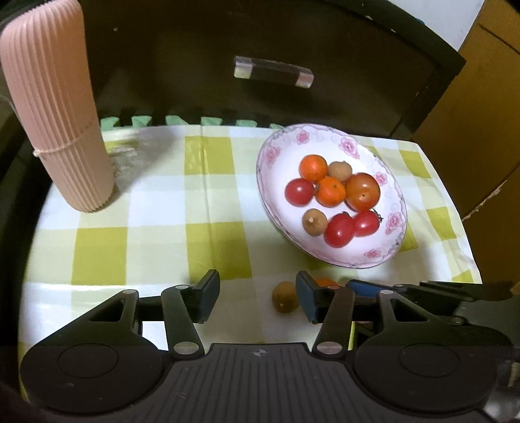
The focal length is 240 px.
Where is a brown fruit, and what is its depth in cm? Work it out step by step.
Pixel: (315, 222)
Edges: (302, 216), (325, 228)
Size in pixels = √((325 − 302)² + (228 − 216)²) = 26 px
Physical size ≈ 2.4 cm
Distance from the camera = focal length × physical size / size in pixels = 240 × 2.4 / 26 = 22.2 cm
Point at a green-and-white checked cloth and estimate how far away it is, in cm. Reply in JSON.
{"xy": [188, 213], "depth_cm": 22.2}
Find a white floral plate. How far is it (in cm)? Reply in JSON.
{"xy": [282, 152], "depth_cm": 26.2}
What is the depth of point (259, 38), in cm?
20.2
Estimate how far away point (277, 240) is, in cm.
23.1
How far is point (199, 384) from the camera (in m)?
0.046
